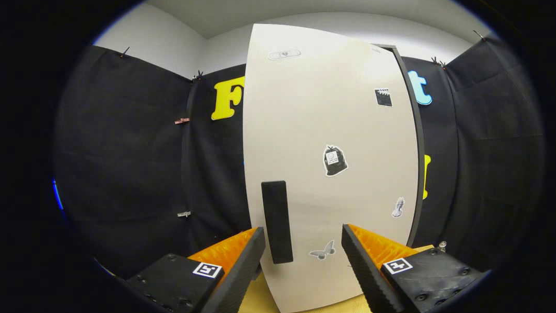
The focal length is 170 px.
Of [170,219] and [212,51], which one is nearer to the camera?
[170,219]

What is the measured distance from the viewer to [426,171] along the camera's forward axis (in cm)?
70.9

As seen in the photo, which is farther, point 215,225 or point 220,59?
point 220,59

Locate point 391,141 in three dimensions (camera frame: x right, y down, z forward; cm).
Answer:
(20.9, -3.3, 26.6)

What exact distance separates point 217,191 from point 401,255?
3.424 feet

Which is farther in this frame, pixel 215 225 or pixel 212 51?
pixel 212 51

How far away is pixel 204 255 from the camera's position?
3.62 inches

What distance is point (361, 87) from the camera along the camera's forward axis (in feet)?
0.85

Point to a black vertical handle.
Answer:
(277,221)

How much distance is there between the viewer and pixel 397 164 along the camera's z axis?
0.875ft

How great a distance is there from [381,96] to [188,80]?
138.5 centimetres

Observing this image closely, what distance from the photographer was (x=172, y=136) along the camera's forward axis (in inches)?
37.83

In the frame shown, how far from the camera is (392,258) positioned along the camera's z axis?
2.70 inches

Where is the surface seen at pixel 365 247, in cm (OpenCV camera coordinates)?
(6.0, 7.5, 9.3)

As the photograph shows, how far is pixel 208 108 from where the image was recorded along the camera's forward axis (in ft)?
3.52

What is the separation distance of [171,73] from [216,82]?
1.331 ft

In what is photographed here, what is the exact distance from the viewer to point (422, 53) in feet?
2.19

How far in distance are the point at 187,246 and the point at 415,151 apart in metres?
1.32
